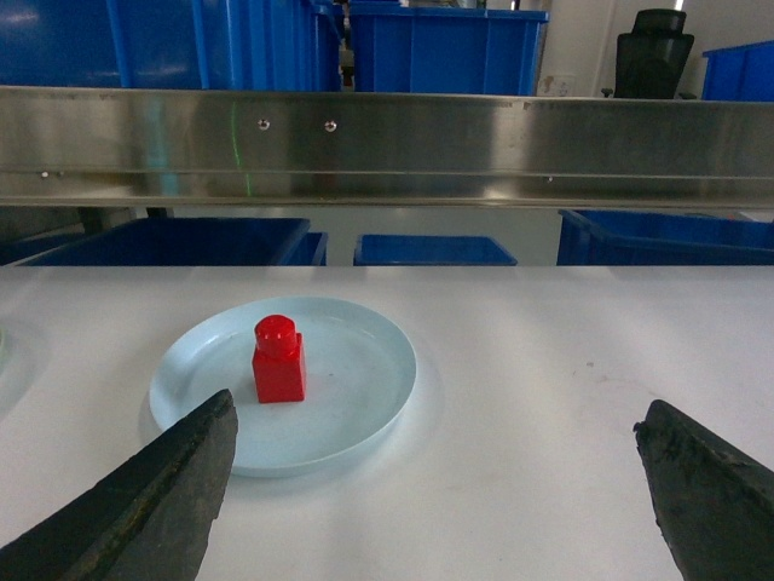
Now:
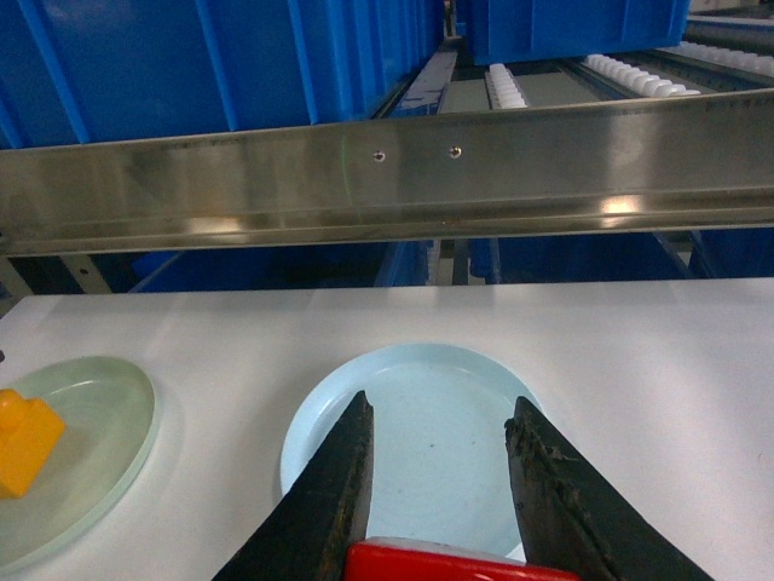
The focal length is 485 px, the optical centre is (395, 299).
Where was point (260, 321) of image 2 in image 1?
[135, 289]
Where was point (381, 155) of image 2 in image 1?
[266, 123]
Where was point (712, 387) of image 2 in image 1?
[542, 332]
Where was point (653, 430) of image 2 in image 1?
[496, 360]
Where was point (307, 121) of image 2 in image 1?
[198, 88]
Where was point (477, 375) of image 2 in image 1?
[347, 323]
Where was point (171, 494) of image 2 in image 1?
[17, 425]
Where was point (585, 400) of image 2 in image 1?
[441, 341]
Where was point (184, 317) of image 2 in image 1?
[49, 286]
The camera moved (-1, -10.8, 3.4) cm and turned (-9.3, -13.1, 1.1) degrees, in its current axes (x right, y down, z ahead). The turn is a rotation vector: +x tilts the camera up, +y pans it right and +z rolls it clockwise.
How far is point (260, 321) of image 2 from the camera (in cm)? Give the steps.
Same point in image 1: (135, 289)
Lens distortion: small
Corrected for the turn = (135, 289) rotated by (9.3, 13.1, -1.1) degrees = (261, 217)
Shift in y = 217 - 321 = -104 px
Pixels from centre = 217 - 299 = -82 px
Depth = (focal length · move down - pixels from centre · move ahead) / shift = (485 · (-10.8) - (-82) · 3.4) / (-104) = (-5238 - (-278.8)) / (-104) = -4959.2 / (-104) = 47.7 cm
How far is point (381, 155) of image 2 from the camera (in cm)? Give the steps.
Same point in image 1: (266, 123)
Lens distortion: small
Corrected for the turn = (266, 123) rotated by (9.3, 13.1, -1.1) degrees = (371, 37)
Shift in y = 37 - 155 = -118 px
Pixels from centre = 37 - 299 = -262 px
Depth = (focal length · move down - pixels from centre · move ahead) / shift = (485 · (-10.8) - (-262) · 3.4) / (-118) = (-5238 - (-890.8)) / (-118) = -4347.2 / (-118) = 36.8 cm
